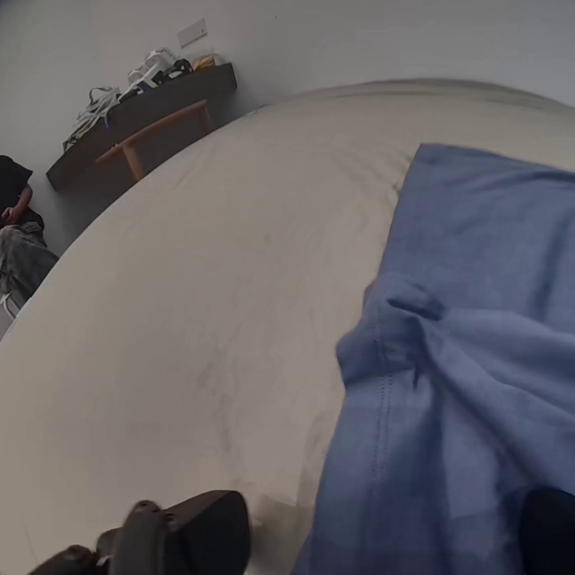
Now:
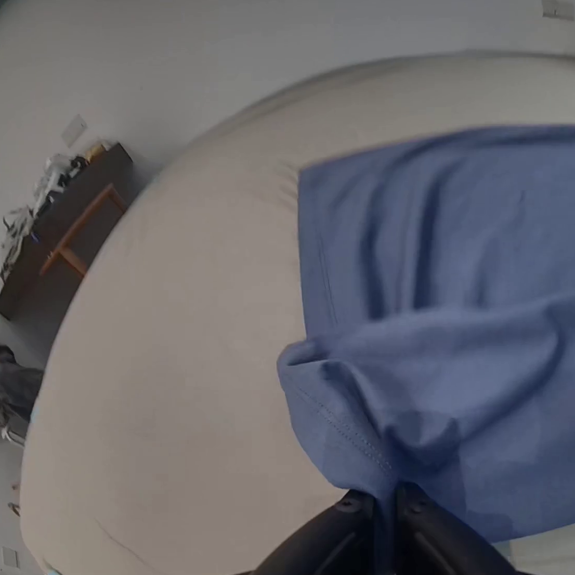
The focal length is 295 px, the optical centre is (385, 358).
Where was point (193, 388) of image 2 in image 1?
[163, 473]
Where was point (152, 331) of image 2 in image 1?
[145, 322]
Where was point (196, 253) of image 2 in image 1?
[245, 232]
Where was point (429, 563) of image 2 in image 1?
on the gripper
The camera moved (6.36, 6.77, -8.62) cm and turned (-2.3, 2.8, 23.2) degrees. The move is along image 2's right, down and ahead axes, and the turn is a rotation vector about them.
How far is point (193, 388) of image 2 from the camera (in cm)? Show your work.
Match in image 1: (163, 473)
Lens distortion: too large to triangulate
Depth ~ 19.4 cm
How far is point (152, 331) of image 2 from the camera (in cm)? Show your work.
Match in image 1: (145, 322)
Lens distortion: too large to triangulate
Depth ~ 24.5 cm
